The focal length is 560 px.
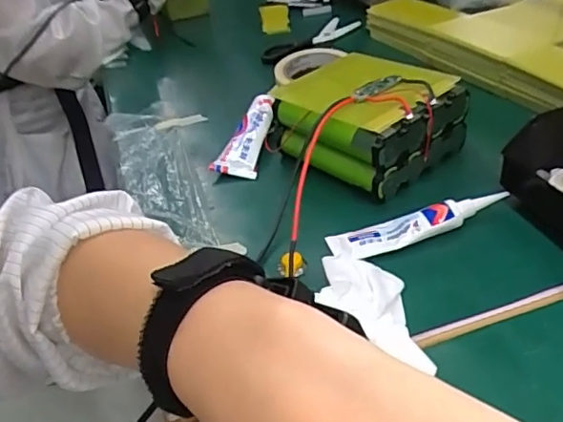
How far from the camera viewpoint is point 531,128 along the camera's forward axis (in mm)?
481

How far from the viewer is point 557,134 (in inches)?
19.23

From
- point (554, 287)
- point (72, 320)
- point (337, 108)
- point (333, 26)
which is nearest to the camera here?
point (72, 320)

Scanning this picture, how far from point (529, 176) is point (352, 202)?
163mm

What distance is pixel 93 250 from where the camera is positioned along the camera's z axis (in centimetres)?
27.5

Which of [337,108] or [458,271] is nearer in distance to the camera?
[458,271]

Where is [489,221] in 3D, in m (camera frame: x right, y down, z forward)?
(0.182, 0.010, 0.492)

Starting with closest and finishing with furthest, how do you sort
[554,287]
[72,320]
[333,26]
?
1. [72,320]
2. [554,287]
3. [333,26]

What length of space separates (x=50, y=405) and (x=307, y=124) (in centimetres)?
48.1

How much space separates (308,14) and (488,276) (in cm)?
84.5

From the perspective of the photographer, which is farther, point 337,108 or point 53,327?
point 337,108

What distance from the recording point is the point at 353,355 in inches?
6.59

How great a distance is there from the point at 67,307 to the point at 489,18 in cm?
80.7

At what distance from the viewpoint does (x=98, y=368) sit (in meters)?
0.301

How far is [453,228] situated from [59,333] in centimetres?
33.5

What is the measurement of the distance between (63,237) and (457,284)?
12.15 inches

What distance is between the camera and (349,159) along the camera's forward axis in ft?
1.774

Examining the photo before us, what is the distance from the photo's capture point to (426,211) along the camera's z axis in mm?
487

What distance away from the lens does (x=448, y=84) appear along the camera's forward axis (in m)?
0.570

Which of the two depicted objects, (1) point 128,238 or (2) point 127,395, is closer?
(1) point 128,238

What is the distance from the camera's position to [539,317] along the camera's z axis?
0.404 m

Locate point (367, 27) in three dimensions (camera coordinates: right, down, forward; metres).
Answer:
(0.155, -0.329, 1.006)

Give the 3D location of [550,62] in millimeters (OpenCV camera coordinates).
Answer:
(373, -206, 780)
